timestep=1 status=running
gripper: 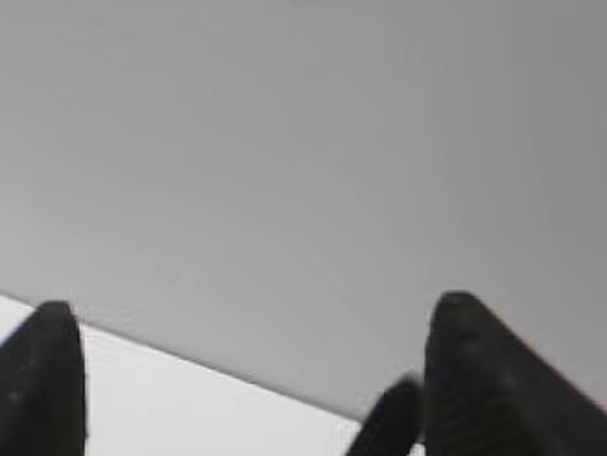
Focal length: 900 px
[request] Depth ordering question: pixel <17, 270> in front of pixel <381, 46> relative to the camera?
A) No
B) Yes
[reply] A
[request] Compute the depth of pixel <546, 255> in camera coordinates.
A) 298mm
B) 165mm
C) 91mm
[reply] A
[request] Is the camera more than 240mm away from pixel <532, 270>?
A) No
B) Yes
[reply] B
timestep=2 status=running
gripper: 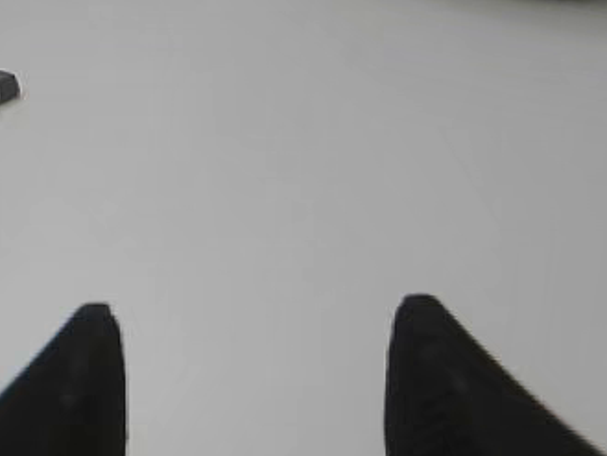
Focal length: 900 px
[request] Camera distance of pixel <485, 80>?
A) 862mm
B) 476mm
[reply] B
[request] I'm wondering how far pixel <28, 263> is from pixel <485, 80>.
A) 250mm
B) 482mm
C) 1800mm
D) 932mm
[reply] A
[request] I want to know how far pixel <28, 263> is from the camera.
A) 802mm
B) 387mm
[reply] B
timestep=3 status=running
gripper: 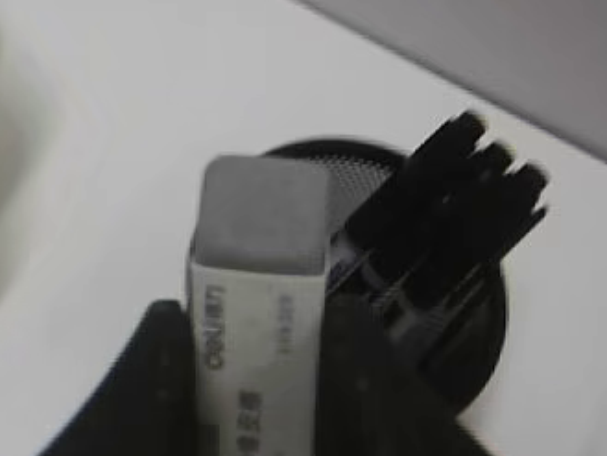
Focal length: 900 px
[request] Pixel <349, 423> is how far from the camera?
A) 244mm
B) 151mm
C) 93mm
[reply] C
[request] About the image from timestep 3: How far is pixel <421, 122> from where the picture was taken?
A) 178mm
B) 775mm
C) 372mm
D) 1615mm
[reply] C
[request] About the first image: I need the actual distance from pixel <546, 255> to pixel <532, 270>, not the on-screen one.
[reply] 8mm.
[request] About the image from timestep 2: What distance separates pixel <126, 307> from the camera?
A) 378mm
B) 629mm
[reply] A
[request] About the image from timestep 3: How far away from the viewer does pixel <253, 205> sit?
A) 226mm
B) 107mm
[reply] B
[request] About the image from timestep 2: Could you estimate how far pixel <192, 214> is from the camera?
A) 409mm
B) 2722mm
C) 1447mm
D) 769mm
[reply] A
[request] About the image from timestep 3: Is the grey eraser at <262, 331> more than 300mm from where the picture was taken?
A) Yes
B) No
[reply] B
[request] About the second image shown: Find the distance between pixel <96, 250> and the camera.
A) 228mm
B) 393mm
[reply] B
